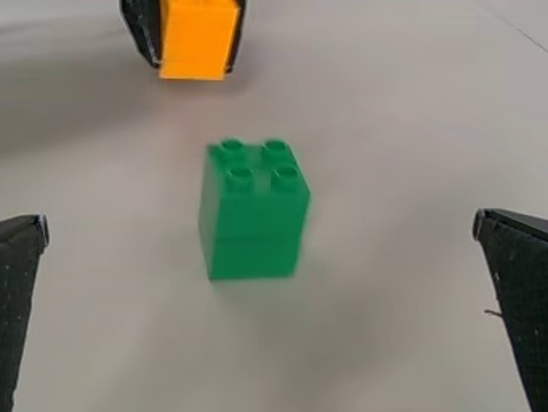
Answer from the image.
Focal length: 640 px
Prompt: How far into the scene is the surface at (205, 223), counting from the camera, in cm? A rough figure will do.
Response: 23 cm

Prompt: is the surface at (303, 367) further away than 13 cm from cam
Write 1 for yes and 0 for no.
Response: 1

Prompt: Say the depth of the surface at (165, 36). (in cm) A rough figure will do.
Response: 29 cm

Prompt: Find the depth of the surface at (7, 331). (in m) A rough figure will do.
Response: 0.08 m

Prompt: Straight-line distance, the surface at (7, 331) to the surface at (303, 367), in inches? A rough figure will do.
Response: 5 in

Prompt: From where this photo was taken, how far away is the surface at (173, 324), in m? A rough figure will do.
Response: 0.21 m

